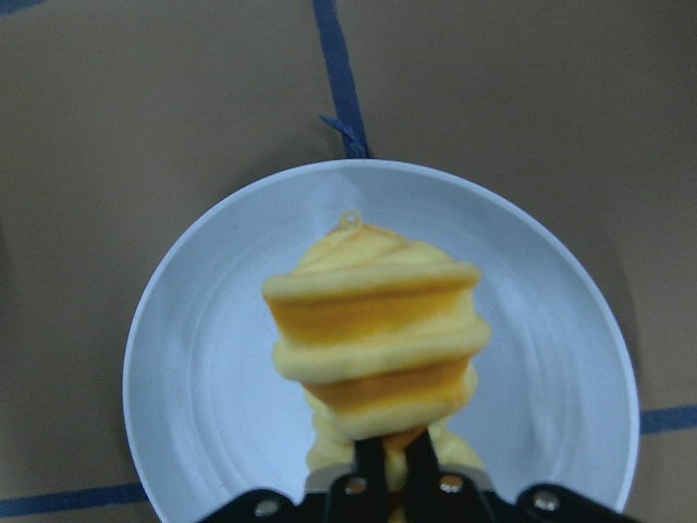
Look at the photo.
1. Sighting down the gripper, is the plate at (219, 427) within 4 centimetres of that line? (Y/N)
N
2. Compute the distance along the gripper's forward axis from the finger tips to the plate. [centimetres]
approximately 7.1 centimetres
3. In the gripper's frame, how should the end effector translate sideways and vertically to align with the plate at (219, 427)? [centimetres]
left by 7.3 centimetres, down by 2.7 centimetres
